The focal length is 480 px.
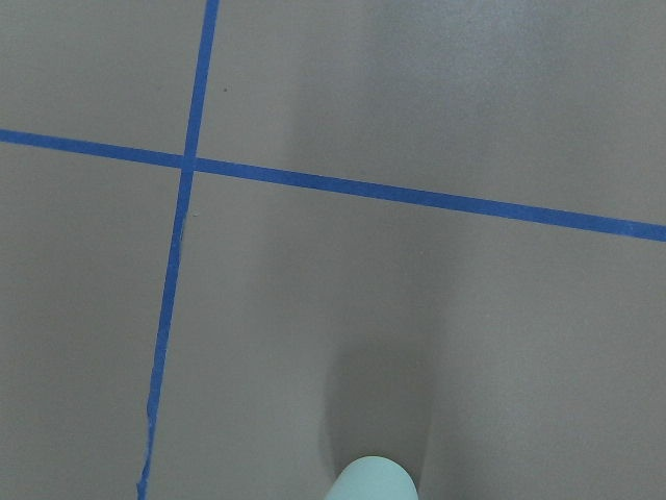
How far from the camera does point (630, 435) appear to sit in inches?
12.37

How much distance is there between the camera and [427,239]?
333 mm

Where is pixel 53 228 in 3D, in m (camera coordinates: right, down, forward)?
(-0.226, -0.016, 0.388)

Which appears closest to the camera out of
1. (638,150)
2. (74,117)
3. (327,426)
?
(638,150)

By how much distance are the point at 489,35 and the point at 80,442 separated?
438 millimetres

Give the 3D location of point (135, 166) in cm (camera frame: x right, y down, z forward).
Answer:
(-15.3, -6.4, 37.2)

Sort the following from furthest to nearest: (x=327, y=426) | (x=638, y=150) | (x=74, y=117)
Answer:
(x=74, y=117), (x=327, y=426), (x=638, y=150)

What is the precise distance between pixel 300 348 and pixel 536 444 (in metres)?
0.175

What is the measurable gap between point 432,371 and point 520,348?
6.1cm

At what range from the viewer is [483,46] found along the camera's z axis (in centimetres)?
32.1

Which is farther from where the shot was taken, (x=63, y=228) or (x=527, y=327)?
(x=63, y=228)

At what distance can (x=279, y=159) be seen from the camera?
13.80 inches

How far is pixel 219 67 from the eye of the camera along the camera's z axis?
1.169 ft

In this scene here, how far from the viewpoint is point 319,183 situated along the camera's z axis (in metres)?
0.346

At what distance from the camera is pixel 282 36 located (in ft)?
1.136

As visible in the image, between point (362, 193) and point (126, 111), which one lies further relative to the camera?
point (126, 111)

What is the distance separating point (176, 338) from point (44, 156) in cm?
18.3

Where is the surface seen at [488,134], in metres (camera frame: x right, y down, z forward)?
(0.104, -0.076, 0.323)

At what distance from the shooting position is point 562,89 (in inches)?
12.31

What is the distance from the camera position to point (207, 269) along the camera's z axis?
36.4cm

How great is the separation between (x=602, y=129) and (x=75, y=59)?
390 millimetres

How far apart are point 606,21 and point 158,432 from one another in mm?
433

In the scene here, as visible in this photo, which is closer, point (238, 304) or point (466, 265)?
point (466, 265)
